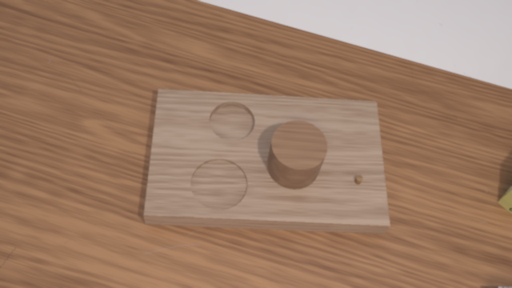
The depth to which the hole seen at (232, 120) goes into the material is 7mm.
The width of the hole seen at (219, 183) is 44mm.
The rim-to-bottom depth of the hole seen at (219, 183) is 3mm.
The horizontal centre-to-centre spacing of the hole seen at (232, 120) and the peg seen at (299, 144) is 63mm.
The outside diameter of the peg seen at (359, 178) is 5mm.
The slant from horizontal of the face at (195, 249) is 0°.
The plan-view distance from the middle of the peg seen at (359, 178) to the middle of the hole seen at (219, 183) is 110mm.
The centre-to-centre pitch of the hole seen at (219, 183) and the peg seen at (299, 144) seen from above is 61mm.
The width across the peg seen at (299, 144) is 42mm.
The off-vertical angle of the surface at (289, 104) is 90°.
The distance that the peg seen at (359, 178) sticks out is 6mm.
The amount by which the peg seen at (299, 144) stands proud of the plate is 34mm.
